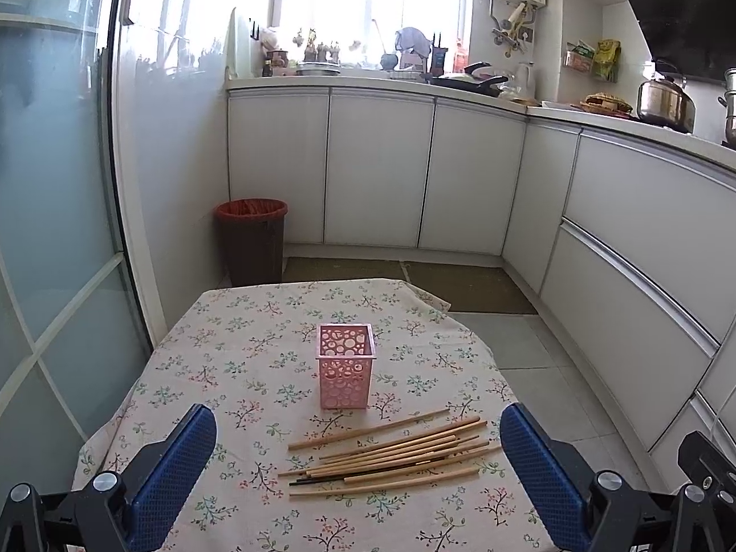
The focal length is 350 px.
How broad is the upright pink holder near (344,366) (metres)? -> Something like 0.07 metres.
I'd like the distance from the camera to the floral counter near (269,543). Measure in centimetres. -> I'd say 31 centimetres.
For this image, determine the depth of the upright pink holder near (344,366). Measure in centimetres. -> The camera is 45 centimetres from the upright pink holder near (344,366).
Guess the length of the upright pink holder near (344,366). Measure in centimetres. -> Around 12 centimetres long.
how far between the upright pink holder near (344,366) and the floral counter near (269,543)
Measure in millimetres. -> About 241 millimetres.
